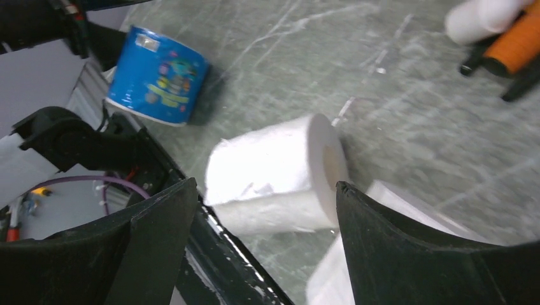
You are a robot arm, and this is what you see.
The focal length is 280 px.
Prompt: With respect to the blue cartoon-eyed paper towel roll near [162, 69], where is the white roll near [276, 169] in depth from the camera: closer or farther?
Response: closer

Prompt: Left or right: which way does the white roll near [276, 169] travel to reach the blue cartoon-eyed paper towel roll near [162, 69] in this shot?
Response: left

